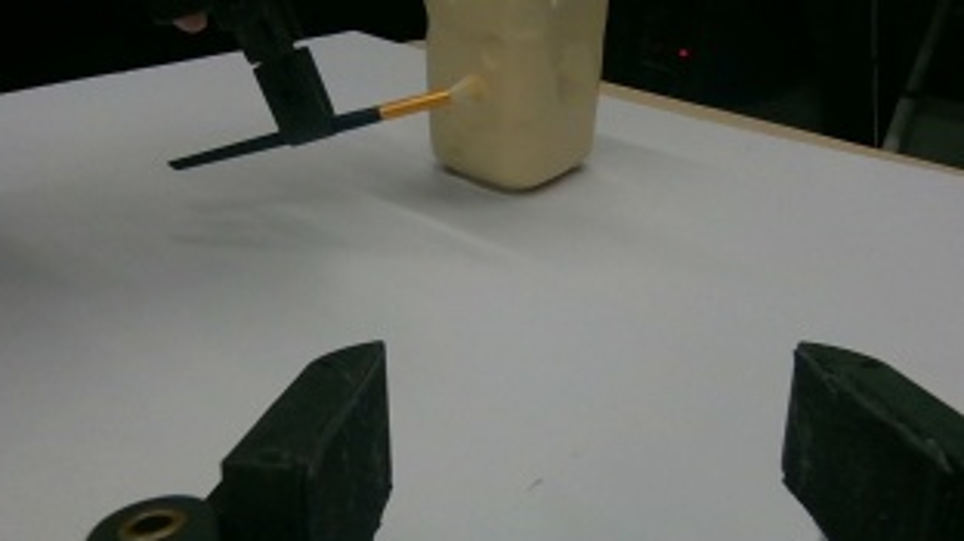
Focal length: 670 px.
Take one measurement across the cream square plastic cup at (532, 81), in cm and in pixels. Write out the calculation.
Physical span ≈ 9.4 cm
Edges: (431, 81), (597, 81)
Apparent span = 597 - 431 = 166 px
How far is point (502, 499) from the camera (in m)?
0.208
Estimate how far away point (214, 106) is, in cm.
49.3
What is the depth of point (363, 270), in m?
0.315
